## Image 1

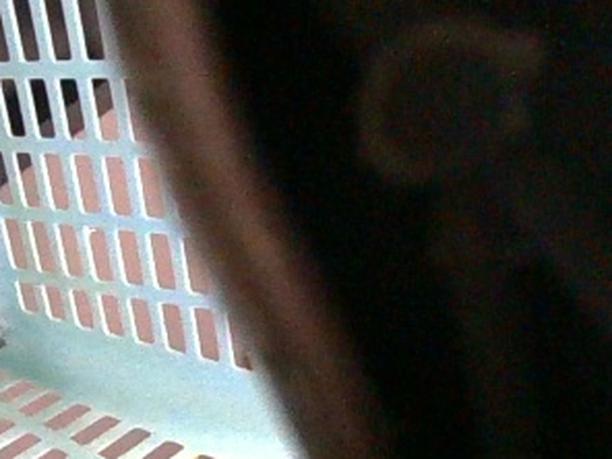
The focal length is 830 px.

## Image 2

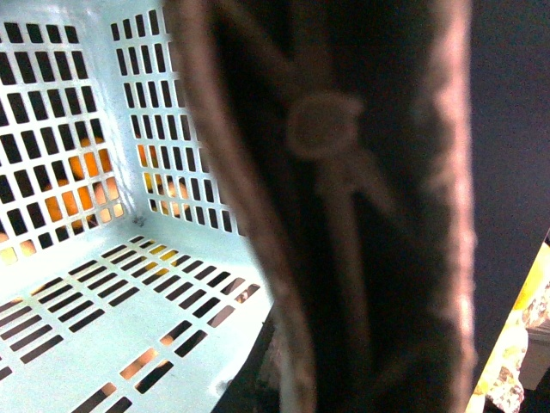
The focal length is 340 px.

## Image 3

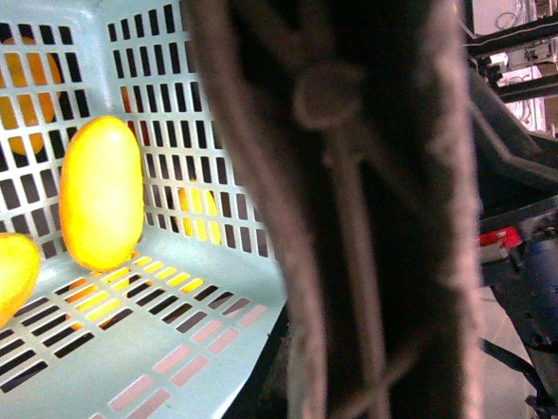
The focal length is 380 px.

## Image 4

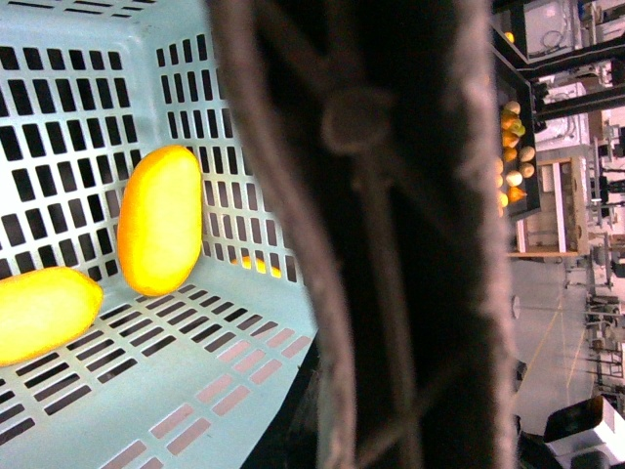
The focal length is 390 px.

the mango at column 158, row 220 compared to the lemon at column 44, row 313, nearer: lemon
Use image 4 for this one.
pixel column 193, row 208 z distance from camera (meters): 0.301
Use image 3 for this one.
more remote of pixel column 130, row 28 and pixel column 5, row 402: pixel column 130, row 28
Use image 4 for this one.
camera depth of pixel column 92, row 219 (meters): 0.294
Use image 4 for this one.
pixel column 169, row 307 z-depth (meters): 0.313
